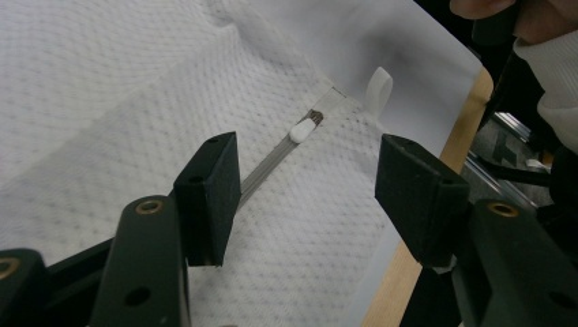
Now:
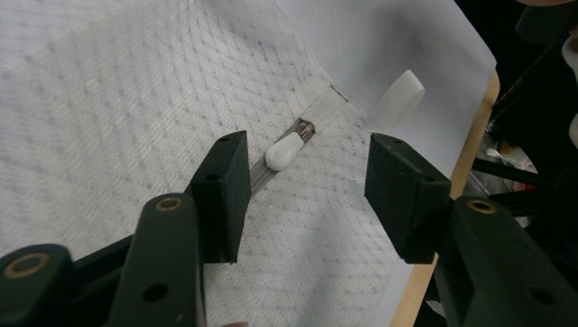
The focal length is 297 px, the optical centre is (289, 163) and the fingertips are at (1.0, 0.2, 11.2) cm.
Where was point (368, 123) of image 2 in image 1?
[363, 110]
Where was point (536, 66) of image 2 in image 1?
[510, 64]
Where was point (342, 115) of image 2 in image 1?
[343, 106]
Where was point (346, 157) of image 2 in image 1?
[346, 131]
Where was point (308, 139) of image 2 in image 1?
[319, 123]
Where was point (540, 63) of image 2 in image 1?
[511, 61]
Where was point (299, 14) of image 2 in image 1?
[305, 42]
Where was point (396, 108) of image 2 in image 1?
[376, 95]
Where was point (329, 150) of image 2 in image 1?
[334, 127]
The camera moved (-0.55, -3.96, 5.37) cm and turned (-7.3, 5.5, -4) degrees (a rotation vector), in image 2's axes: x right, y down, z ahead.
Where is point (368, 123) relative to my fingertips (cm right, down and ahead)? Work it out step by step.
In image 1: (363, 110)
Lens distortion: small
With the camera's turn undone = (363, 110) rotated by (7.3, -5.5, 4) degrees = (340, 76)
Parallax in y = 76 - 123 = -47 px
Pixels from centre = 76 - 163 = -87 px
Depth = (focal length * move down - pixels from centre * move ahead) / parallax = (297 * (-3.96) - (-87) * 5.37) / (-47) = (-1176.12 - (-467.19)) / (-47) = -708.93 / (-47) = 15.1 cm
Right of the camera = (x - centre x) * depth / focal length = (368 - 289) * 15.1 / 297 = 4.0 cm
Down from the camera = (y - centre y) * depth / focal length = (123 - 163) * 15.1 / 297 = -2.0 cm
From the fingertips = (right, down, depth) - fingertips = (4.0, -2.0, 15.1) - (1.0, 0.2, 11.2) = (3.0, -2.2, 3.9) cm
Is that point where the fingertips would close? no
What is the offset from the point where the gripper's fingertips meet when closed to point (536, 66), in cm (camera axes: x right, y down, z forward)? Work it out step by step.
In image 1: (510, 64)
Lens distortion: small
With the camera's turn undone = (510, 64) rotated by (7.3, -5.5, 4) degrees = (485, 43)
Parallax in x = 485 - 536 = -51 px
Pixels from centre = 485 - 289 = 196 px
Depth = (focal length * move right - pixels from centre * move ahead) / parallax = (297 * (-0.55) - 196 * 5.37) / (-51) = (-163.35 - 1052.52) / (-51) = -1215.87 / (-51) = 23.8 cm
Right of the camera ~ 20.1 cm
Down from the camera ~ -7.9 cm
From the fingertips = (right, down, depth) - fingertips = (20.1, -7.9, 23.8) - (1.0, 0.2, 11.2) = (19.1, -8.1, 12.6) cm
Is that point where the fingertips would close? no
